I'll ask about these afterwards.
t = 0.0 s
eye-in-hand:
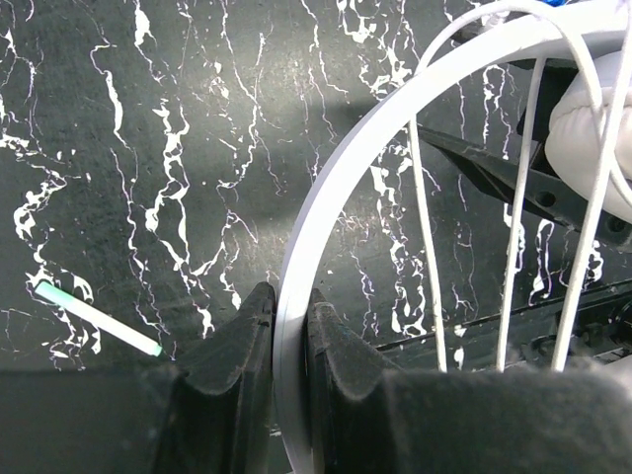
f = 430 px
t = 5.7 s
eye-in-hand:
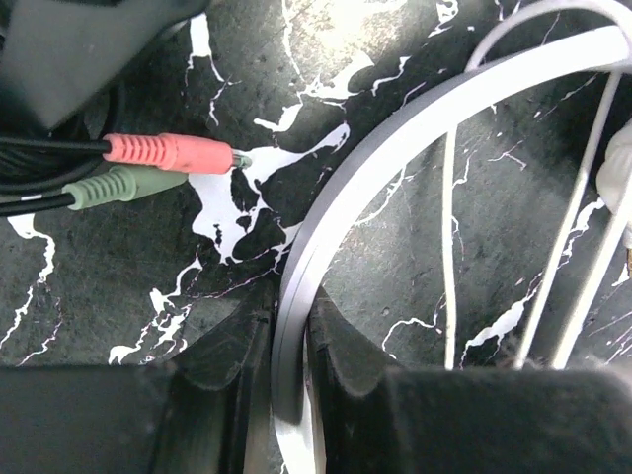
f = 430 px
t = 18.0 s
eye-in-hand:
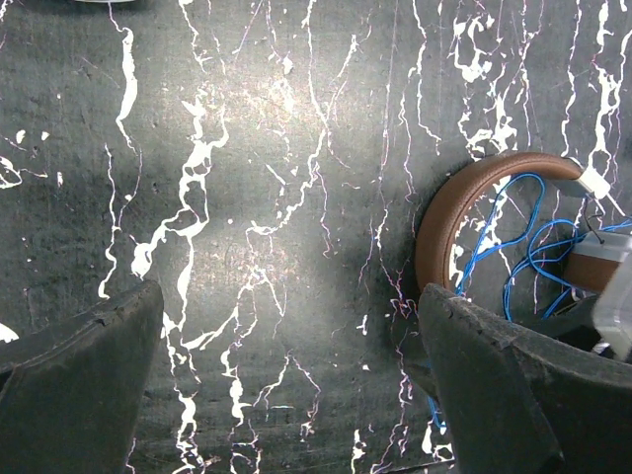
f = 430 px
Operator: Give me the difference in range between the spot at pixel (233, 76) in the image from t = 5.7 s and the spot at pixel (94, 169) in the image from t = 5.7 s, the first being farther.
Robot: 0.021 metres farther.
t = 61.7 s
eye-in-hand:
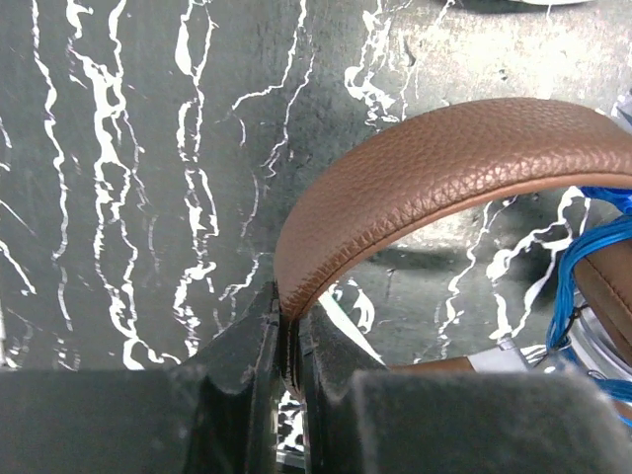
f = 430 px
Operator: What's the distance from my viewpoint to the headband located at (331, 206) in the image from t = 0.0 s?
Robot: About 0.109 metres.
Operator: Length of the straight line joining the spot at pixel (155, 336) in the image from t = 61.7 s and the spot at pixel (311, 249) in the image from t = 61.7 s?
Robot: My estimate is 0.251 metres.
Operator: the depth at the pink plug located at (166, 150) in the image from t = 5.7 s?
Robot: The depth is 0.093 metres.
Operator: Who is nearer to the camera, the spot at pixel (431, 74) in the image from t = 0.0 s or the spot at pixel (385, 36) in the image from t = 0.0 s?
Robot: The nearer one is the spot at pixel (431, 74) in the image from t = 0.0 s.
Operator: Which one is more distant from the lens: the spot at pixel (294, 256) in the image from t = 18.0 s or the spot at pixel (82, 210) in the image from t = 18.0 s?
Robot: That would be the spot at pixel (294, 256) in the image from t = 18.0 s.
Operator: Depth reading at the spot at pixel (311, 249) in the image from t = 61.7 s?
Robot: 0.106 metres from the camera.
